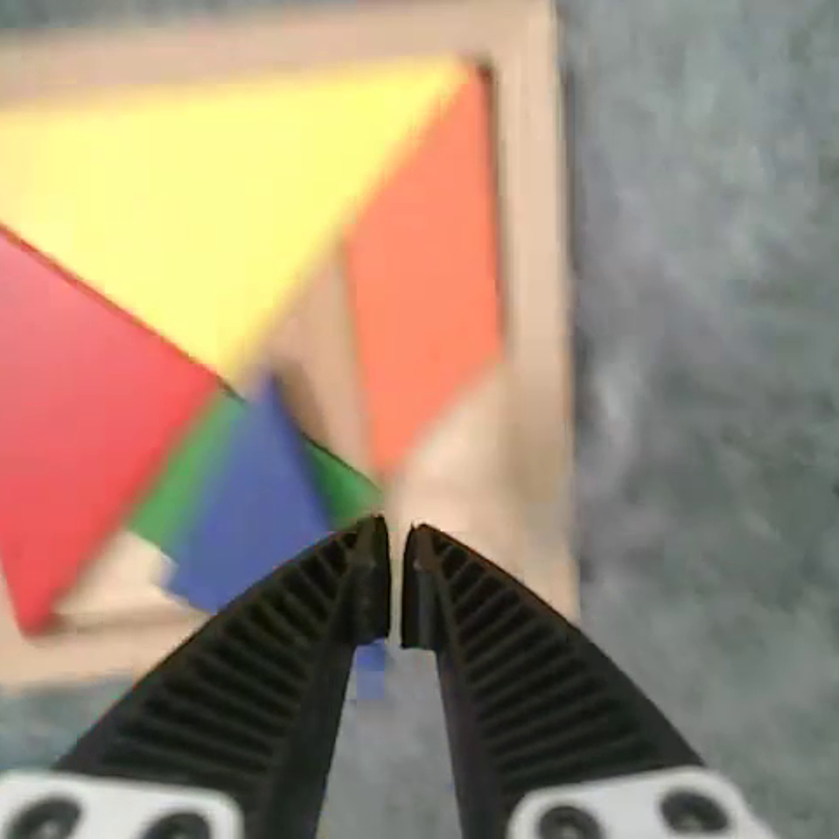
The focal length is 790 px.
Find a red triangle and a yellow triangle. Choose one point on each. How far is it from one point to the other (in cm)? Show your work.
Red triangle: at (69, 401), depth ~ 15.0 cm
Yellow triangle: at (189, 201), depth ~ 14.1 cm
Offset in the image plane ~ 4.3 cm
Depth offset = 15.0 - 14.1 = 0.9 cm
Straight-line distance = sqrt(offset in the image plane**2 + depth offset**2) = sqrt(4.3**2 + 0.9**2) = 4.4 cm
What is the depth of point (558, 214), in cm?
14.5
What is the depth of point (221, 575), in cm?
16.3
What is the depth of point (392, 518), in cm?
16.9
